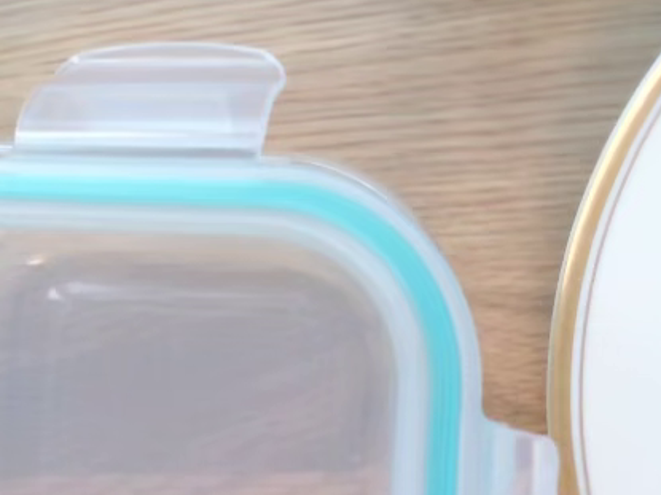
Prompt: What's the 3D distance pixel (11, 265) to pixel (348, 18)?
A: 0.105m
B: 0.034m
C: 0.059m
Response: A

Prompt: Camera distance of pixel (655, 5)?
A: 0.234m
B: 0.456m
Response: A

Prompt: How much distance separates the camera from pixel (185, 171)?
A: 0.342m
B: 0.156m
C: 0.231m
D: 0.106m
Response: C

Prompt: Pixel (642, 249) — depth?
A: 0.457m
B: 0.214m
Response: B

Prompt: camera to pixel (564, 115) distance pls
A: 0.234m
B: 0.144m
C: 0.088m
D: 0.054m
Response: A

Prompt: I want to know how far pixel (348, 18) is from the camera.
A: 0.240m
B: 0.144m
C: 0.051m
D: 0.086m
Response: A

Prompt: how far away is pixel (11, 265) from the camera in this shot
A: 0.342m
B: 0.238m
Response: B

